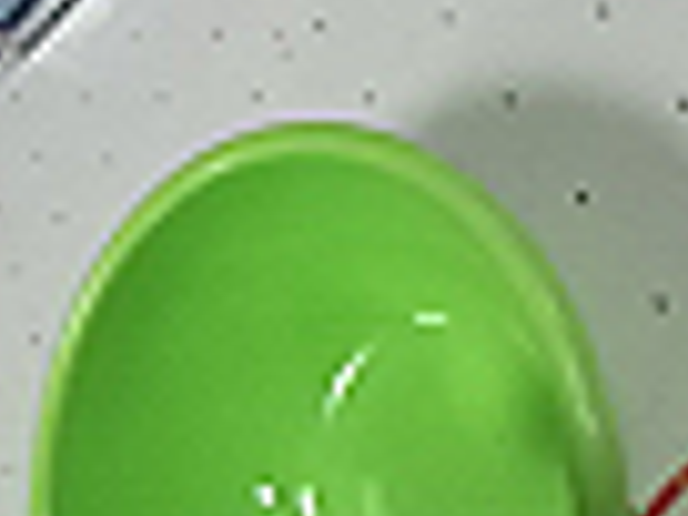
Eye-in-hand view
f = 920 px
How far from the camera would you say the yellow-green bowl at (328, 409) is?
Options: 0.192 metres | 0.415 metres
0.192 metres
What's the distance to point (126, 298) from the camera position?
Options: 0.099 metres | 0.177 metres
0.177 metres
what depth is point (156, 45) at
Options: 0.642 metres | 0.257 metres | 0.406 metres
0.257 metres
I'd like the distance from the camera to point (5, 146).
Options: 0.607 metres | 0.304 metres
0.304 metres
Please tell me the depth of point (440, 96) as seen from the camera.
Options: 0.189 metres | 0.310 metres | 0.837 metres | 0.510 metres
0.189 metres
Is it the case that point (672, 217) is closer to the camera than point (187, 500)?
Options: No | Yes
Yes
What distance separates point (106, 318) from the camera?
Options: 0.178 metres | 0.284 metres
0.178 metres
